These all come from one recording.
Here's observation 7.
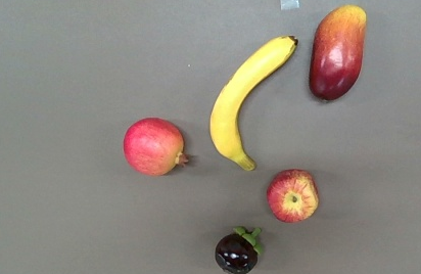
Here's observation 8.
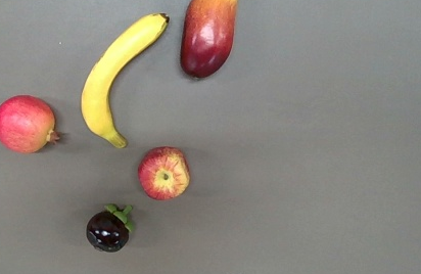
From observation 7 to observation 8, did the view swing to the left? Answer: No.
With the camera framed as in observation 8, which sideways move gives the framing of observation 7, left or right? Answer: Left.
